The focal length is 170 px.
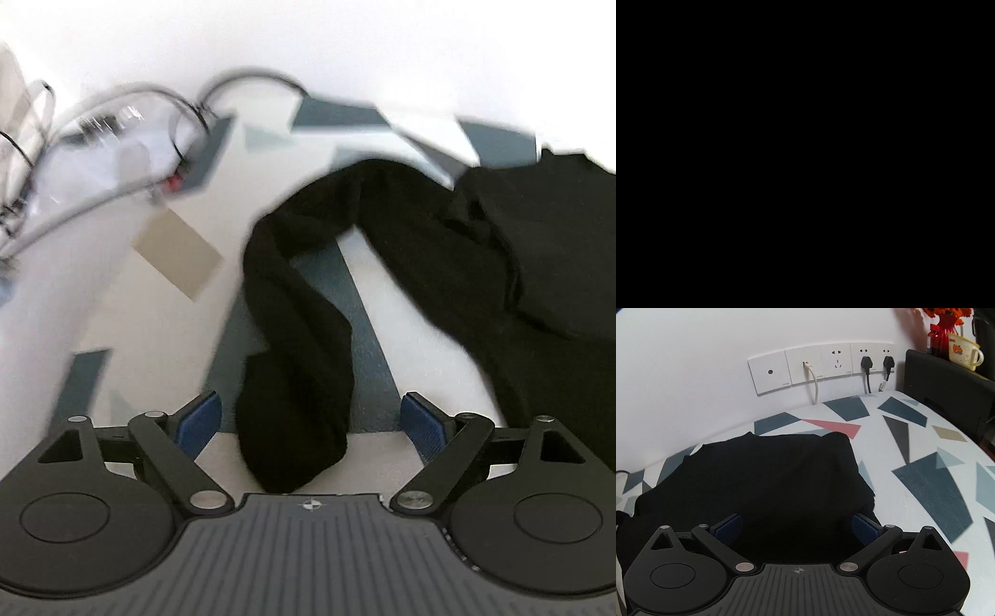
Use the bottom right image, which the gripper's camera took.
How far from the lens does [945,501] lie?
0.179 metres

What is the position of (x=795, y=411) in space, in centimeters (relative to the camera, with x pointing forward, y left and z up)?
(41.2, 0.6, 15.1)

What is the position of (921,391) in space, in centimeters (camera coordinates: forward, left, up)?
(36.8, -35.0, 23.3)

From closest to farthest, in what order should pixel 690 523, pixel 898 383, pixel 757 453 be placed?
pixel 690 523 → pixel 757 453 → pixel 898 383

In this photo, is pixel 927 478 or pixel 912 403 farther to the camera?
pixel 912 403

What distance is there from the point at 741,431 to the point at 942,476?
415 mm

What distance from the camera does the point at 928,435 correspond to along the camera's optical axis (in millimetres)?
278

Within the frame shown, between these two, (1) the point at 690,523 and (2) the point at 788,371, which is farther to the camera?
(2) the point at 788,371

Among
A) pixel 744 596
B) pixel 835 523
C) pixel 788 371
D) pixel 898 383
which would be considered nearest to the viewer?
pixel 744 596

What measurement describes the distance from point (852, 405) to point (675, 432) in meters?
0.464

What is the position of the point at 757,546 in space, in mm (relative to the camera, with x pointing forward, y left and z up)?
(184, 45, -82)

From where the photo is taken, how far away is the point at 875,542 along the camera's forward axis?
2.84 inches

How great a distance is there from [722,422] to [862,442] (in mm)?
327

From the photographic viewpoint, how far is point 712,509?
23.1cm

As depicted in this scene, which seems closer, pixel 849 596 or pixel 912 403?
pixel 849 596

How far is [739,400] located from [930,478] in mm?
419

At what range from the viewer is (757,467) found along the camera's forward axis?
10.89 inches

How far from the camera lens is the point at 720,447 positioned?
0.344 metres

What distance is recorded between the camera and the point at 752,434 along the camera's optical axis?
0.358 meters

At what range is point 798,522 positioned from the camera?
0.196m

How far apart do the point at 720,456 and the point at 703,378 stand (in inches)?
7.63

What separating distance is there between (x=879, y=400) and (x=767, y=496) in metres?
0.380

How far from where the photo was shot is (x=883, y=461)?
253 mm
